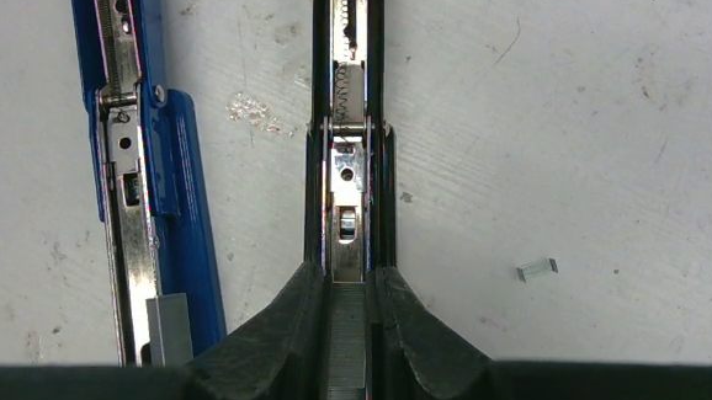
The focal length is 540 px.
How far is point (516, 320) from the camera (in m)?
0.197
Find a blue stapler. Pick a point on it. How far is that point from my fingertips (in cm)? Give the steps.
Where the fingertips would meet: at (348, 275), depth ≈ 14.9 cm
Blue stapler: at (139, 112), depth ≈ 17.5 cm
Forward = object depth - fingertip depth = 17.5 - 14.9 = 2.6 cm
Right of the fingertips ≈ -6.9 cm
Down from the fingertips ≈ -5.0 cm
Total distance = √(forward² + right² + down²) = √(2.6² + (-6.9)² + (-5.0)²) = 8.9 cm
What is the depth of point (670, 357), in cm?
19.4
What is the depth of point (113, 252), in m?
0.175
